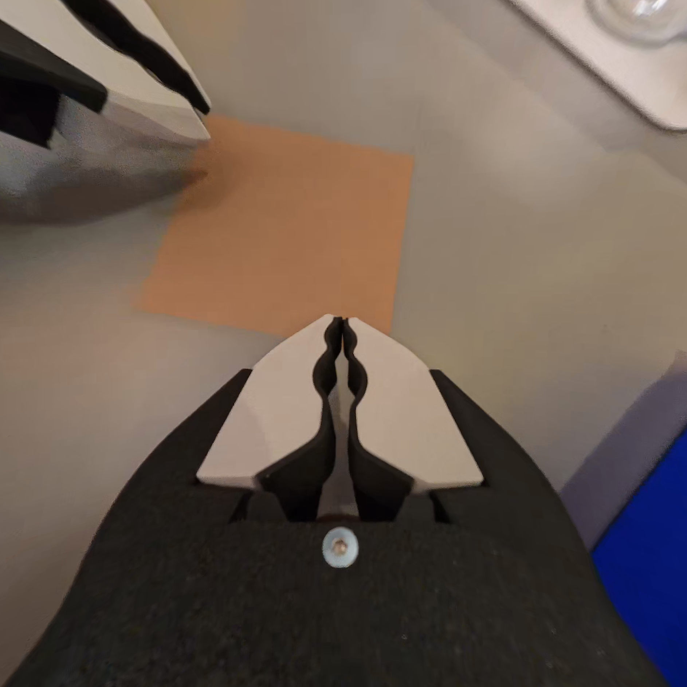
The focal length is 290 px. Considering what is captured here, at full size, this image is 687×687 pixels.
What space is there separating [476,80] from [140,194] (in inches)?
10.71

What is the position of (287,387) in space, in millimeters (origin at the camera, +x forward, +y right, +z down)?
(87, -16, 13)

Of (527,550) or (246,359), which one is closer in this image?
(527,550)

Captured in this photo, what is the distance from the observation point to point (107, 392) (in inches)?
6.55

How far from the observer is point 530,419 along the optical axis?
0.176 metres

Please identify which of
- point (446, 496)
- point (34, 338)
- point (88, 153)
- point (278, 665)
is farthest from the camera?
point (88, 153)

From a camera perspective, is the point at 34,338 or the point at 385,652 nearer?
the point at 385,652

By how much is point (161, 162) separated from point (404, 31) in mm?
227

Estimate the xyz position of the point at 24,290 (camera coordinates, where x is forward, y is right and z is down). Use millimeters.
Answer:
(177, -191, -32)

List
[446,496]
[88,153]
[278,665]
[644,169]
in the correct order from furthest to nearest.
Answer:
1. [644,169]
2. [88,153]
3. [446,496]
4. [278,665]

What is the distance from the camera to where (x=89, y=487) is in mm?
154

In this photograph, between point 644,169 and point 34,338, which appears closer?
point 34,338

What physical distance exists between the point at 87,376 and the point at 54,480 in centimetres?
5.5

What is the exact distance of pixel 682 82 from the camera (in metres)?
0.244

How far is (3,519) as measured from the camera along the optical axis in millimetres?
149

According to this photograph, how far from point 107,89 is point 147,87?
0.020 metres

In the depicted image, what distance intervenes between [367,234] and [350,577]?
19.1 centimetres

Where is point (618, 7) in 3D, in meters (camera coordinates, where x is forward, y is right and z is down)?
(0.250, 0.235, -0.286)

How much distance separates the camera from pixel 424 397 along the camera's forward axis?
84 millimetres

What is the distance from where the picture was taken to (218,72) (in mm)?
225

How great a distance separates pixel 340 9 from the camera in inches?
9.74

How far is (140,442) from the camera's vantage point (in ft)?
0.529
